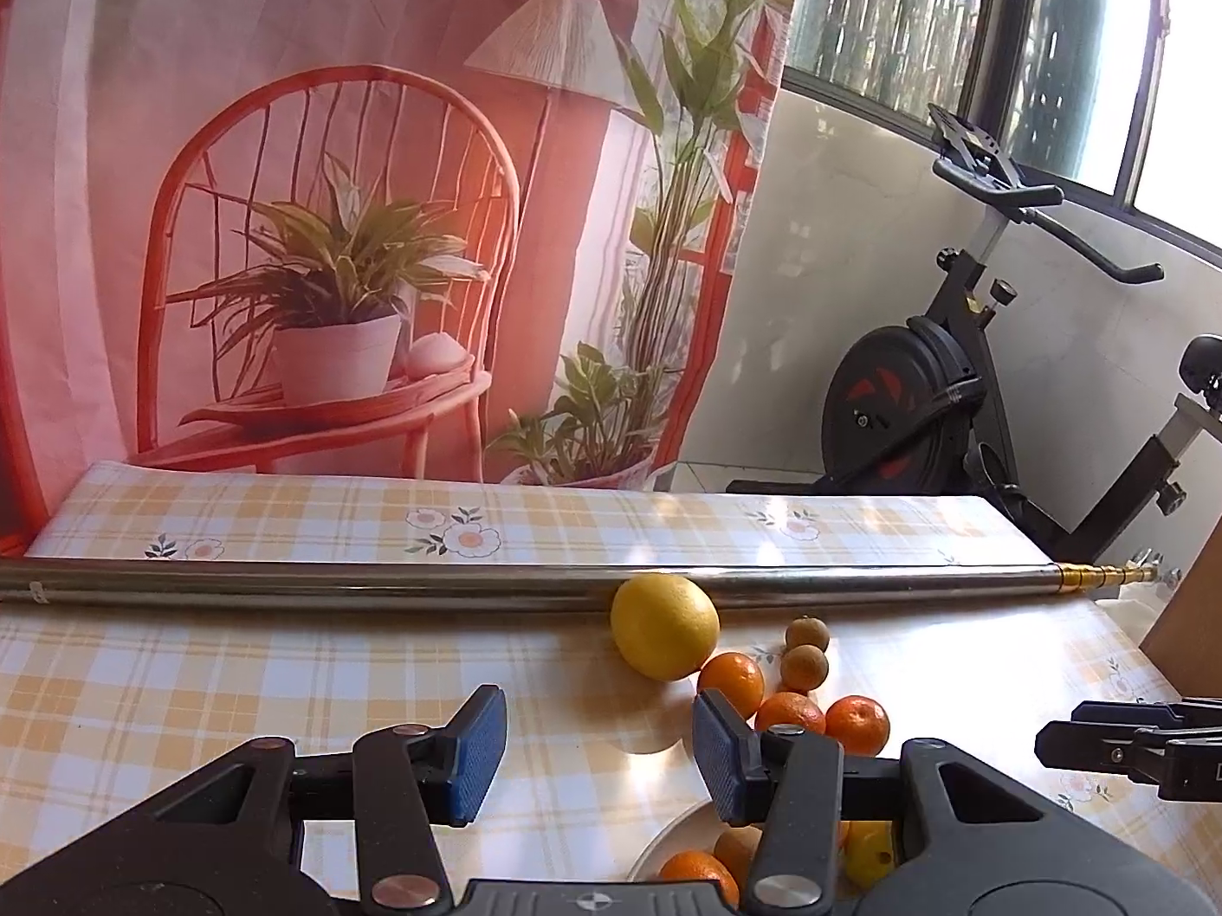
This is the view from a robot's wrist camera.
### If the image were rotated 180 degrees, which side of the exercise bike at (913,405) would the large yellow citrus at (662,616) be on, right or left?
right

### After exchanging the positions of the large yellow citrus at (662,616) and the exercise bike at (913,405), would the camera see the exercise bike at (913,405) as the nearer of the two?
yes

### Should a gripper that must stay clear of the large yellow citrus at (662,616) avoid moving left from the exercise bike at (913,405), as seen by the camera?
yes

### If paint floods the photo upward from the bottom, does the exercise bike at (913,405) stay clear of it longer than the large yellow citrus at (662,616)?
yes

